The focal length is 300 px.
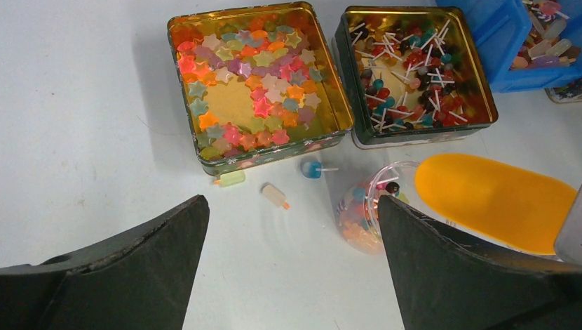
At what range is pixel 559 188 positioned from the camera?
21.9 cm

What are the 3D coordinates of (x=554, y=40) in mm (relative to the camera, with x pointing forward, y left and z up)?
(409, -364, 172)

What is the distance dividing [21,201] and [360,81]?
0.38 m

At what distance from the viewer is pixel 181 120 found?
35.1cm

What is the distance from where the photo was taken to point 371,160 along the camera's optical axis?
0.38m

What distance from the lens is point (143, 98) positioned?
350 mm

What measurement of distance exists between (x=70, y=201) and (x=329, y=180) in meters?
0.28

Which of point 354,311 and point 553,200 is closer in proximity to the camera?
point 553,200

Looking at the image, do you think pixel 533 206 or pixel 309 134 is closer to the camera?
pixel 533 206

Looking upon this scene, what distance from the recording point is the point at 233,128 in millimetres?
347

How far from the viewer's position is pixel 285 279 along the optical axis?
321 mm

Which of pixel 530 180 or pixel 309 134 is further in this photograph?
pixel 309 134

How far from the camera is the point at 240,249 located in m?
0.32

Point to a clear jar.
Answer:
(360, 215)

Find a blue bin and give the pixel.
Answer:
(535, 39)

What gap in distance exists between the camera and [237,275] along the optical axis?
0.32 metres

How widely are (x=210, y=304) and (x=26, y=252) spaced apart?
183 millimetres

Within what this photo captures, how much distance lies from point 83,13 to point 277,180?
312mm

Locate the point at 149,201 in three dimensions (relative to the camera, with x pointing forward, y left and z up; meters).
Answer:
(0.320, 0.150, -0.039)
